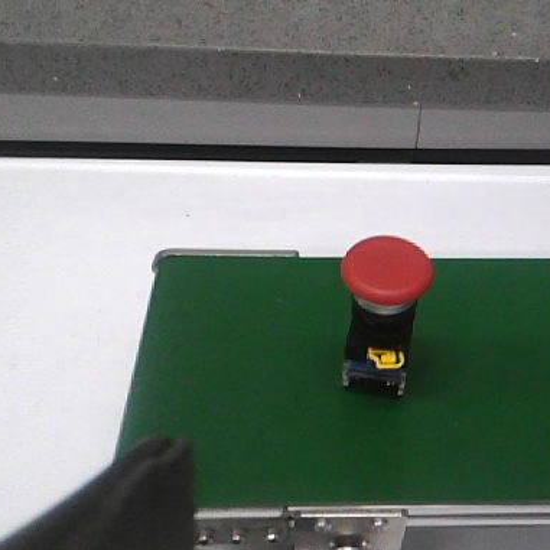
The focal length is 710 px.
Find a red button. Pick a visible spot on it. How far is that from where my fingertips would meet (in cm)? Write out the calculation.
Where the fingertips would meet: at (376, 519), depth ≈ 11.6 cm
Red button: at (386, 270), depth ≈ 29.0 cm
Ahead = object depth − fingertip depth = 29.0 − 11.6 = 17.4 cm
Right of the fingertips ≈ 0.3 cm
Down from the fingertips ≈ -5.2 cm
Total distance = √(ahead² + right² + down²) = √(17.4² + 0.3² + (-5.2)²) = 18.2 cm
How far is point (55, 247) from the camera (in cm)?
48.4
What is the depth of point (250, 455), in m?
0.317
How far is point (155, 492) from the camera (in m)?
0.097
